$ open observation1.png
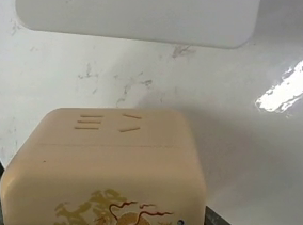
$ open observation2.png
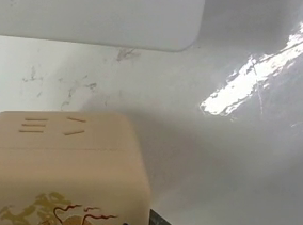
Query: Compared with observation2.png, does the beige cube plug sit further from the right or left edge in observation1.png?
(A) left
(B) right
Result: A
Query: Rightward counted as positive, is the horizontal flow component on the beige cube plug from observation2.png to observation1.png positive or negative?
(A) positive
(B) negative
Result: A
